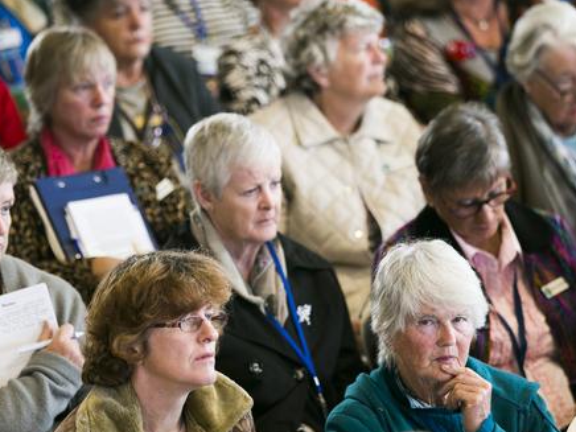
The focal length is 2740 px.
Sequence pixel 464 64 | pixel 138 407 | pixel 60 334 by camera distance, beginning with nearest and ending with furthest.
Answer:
pixel 138 407 < pixel 60 334 < pixel 464 64

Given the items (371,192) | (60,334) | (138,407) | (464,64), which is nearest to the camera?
(138,407)

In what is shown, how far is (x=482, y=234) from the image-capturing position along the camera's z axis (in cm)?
707

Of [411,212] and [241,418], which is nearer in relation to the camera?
[241,418]

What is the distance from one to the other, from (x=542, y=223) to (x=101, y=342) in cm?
232

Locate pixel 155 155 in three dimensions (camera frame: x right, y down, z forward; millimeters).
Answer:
(-410, -188, 8468)

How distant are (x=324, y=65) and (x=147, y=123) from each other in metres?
0.81

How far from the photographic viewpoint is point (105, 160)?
833 cm

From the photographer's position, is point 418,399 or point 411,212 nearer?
point 418,399

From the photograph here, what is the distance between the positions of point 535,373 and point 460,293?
173 cm

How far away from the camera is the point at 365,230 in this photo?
336 inches

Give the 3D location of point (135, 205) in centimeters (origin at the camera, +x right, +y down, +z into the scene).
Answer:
(-45, -3, 804)

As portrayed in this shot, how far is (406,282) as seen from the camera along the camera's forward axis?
5.45 meters

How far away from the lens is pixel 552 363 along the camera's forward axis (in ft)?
23.6

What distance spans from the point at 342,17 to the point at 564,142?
968mm

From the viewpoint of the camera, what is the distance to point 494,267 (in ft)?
23.3

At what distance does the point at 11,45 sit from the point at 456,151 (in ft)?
13.0

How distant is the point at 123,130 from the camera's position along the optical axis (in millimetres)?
9147

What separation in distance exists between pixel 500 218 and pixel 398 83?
11.5 ft

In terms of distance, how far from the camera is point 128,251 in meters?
7.82

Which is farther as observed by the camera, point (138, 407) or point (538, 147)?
point (538, 147)

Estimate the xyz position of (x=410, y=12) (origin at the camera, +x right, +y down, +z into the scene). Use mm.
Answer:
(484, -806, 10876)

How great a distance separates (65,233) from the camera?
7.68 metres
